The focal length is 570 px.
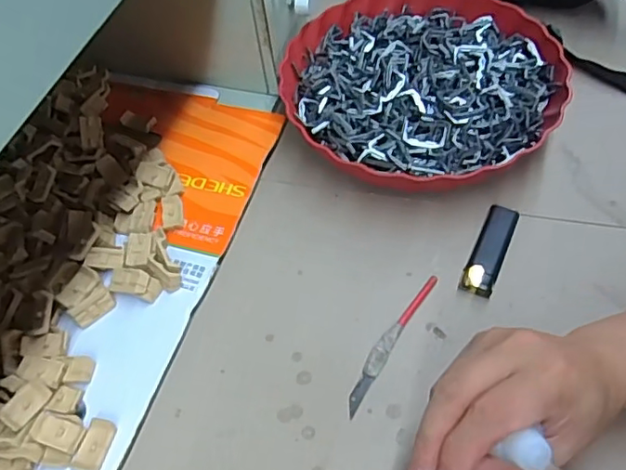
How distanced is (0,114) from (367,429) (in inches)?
11.01

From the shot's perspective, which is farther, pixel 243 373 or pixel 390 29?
pixel 390 29

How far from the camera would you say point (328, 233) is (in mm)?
474

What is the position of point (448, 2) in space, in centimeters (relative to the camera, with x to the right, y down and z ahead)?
(13.8, -23.7, 57.8)

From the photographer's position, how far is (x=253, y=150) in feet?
1.66

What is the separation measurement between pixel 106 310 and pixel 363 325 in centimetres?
19.2

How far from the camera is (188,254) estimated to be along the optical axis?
1.473 feet

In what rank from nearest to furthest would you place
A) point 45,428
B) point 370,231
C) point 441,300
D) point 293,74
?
point 45,428
point 441,300
point 370,231
point 293,74

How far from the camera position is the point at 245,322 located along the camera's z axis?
0.43 metres

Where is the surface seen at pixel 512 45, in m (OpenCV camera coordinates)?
(0.189, -0.180, 0.536)

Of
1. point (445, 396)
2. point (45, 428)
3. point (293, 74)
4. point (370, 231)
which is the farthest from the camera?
point (293, 74)

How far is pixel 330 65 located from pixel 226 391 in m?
0.32

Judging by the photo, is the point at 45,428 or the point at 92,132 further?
the point at 92,132

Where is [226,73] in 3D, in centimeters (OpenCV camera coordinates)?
(-8.9, -16.4, 57.7)

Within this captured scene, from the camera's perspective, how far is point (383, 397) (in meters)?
0.38

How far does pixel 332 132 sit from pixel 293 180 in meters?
0.06

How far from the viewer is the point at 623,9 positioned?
0.59 metres

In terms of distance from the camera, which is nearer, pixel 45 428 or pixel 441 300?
pixel 45 428

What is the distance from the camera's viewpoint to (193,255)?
448mm

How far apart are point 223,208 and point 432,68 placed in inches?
9.48

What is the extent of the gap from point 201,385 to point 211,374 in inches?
0.41

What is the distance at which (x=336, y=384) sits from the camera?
39.4 centimetres

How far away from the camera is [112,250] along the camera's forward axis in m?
0.45
